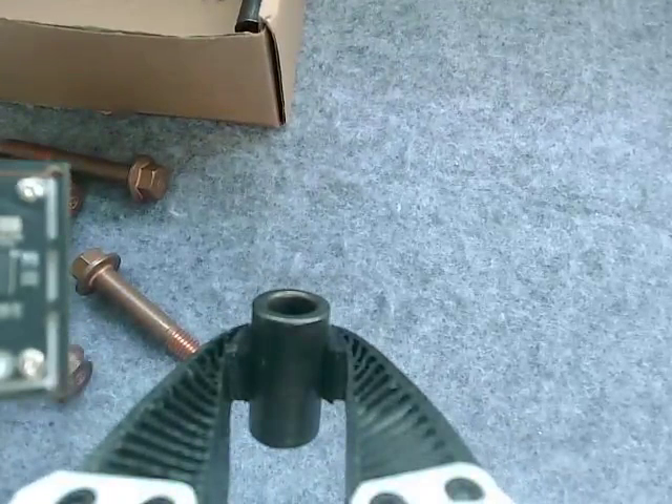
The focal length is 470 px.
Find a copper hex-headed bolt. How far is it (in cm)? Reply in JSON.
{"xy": [95, 268], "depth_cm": 18.5}
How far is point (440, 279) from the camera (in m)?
0.200
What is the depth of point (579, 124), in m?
0.221
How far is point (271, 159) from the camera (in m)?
0.216
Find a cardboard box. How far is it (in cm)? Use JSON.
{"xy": [152, 57], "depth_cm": 17.0}
